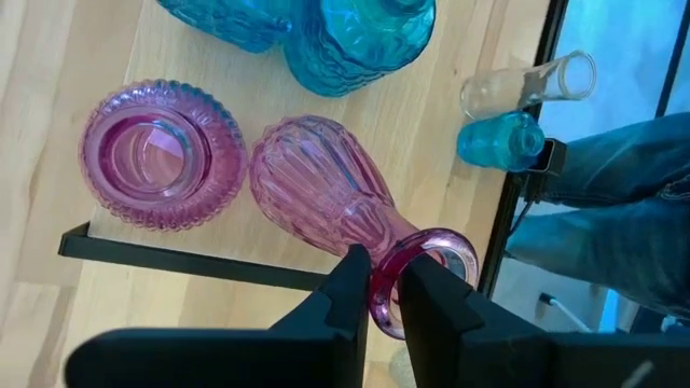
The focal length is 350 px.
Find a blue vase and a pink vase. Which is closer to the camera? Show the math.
Blue vase: pixel (499, 140), depth: about 38.9 cm
Pink vase: pixel (319, 190), depth: about 15.4 cm
Comparison: 15.4 < 38.9
Closer to the camera: pink vase
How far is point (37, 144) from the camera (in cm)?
30.6
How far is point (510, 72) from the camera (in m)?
0.403
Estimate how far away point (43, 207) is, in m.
0.313
